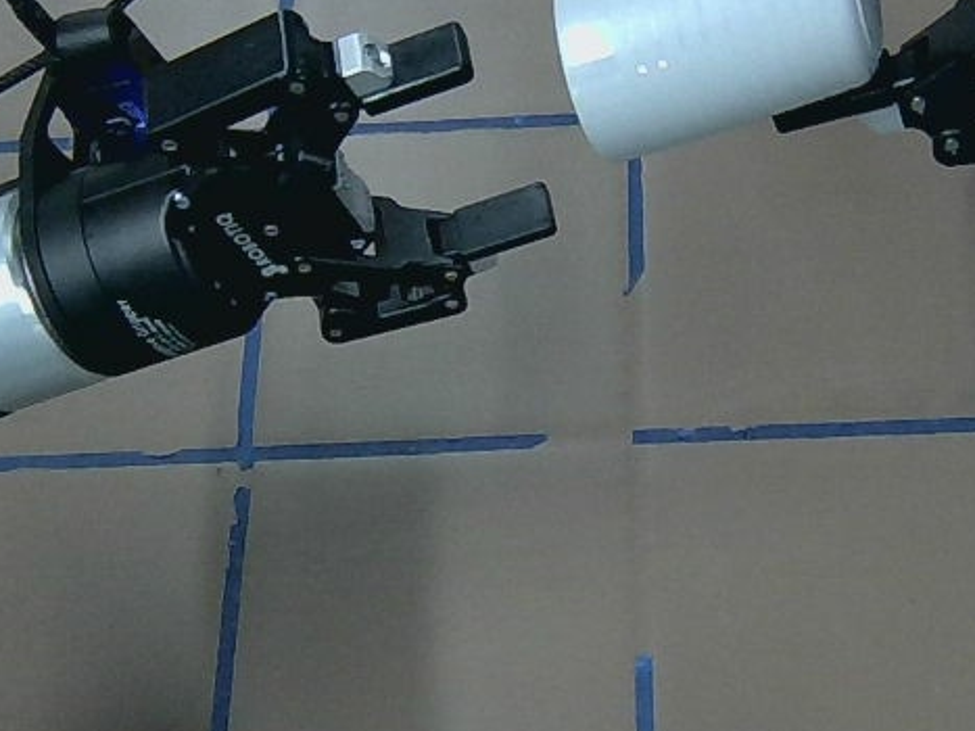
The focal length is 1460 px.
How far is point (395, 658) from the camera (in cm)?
83.5
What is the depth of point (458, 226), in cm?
56.1
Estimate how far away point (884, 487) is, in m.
0.862
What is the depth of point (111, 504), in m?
0.887
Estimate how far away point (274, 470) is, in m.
0.892
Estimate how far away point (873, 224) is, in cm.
93.8
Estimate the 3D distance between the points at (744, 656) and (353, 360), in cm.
30.7
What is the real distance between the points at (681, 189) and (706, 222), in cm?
3.1
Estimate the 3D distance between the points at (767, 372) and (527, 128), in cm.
24.5
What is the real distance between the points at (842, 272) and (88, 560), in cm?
49.5
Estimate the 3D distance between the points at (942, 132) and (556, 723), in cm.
45.9
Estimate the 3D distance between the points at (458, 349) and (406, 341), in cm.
3.4
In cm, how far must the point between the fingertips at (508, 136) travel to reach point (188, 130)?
11.1
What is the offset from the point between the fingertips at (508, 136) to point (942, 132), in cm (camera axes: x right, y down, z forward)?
13.9, 1.3, -6.3
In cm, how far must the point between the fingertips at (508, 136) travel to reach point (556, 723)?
39.7
